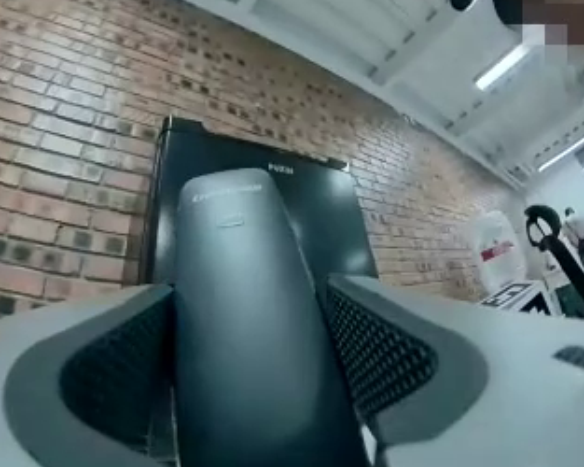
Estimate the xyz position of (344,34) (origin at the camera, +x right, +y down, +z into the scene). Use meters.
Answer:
(0.478, -1.556, 1.889)

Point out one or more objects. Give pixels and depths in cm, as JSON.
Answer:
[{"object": "handset", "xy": [254, 385], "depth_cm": 8.6}]

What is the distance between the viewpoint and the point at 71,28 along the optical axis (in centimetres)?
64.1

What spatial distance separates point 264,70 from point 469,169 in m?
2.899

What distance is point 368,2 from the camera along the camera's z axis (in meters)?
1.630

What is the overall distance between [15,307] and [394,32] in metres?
2.771

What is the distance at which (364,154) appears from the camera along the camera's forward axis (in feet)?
5.114

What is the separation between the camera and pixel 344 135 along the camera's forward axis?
4.911ft

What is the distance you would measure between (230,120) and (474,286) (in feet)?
6.322

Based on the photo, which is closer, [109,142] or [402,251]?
[109,142]

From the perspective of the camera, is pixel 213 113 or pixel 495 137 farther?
pixel 495 137

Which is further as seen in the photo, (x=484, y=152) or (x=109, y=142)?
(x=484, y=152)

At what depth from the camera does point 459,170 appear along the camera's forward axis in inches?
108.34

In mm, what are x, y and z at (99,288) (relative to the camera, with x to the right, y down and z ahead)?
(-428, 150, 577)

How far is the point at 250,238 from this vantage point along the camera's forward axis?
0.104 m

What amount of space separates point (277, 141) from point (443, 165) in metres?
1.975

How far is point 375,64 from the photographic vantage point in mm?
2257

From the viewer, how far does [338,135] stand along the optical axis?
4.789 feet
